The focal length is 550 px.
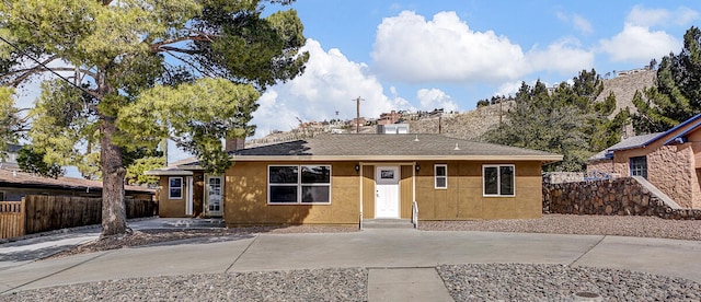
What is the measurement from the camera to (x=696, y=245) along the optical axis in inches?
419

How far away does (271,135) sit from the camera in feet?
211

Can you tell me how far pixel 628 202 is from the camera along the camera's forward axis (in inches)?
645

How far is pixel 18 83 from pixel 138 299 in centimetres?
980

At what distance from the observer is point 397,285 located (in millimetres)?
8008

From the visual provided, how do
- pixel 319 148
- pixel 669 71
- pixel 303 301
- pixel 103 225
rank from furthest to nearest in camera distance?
pixel 669 71, pixel 319 148, pixel 103 225, pixel 303 301

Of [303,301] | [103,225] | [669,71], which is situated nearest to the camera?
[303,301]

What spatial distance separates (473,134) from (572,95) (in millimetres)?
17758

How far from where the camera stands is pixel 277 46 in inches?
567

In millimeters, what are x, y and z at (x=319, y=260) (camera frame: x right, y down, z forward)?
(-583, 2056, 10234)

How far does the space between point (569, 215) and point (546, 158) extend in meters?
2.91

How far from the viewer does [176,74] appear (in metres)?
15.0

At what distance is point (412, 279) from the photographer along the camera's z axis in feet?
27.2

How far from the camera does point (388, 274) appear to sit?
8695 mm

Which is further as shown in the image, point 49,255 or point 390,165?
point 390,165

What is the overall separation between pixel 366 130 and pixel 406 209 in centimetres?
3856

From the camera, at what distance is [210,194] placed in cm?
2219

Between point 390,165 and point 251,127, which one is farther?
point 390,165

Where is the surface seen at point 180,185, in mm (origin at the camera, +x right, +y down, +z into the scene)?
(-7663, 1552, 24656)

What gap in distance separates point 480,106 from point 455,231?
48.1m

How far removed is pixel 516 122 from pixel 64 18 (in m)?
26.2

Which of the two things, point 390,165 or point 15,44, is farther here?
point 390,165

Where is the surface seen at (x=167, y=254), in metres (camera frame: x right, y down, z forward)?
(-3.97, 2.24, 11.86)
